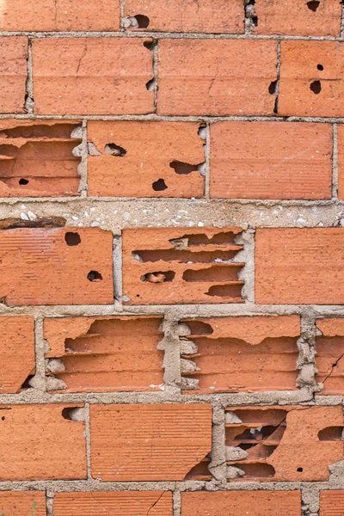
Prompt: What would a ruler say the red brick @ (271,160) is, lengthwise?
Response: 1 ft

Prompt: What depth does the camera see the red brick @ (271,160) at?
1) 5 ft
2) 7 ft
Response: 2

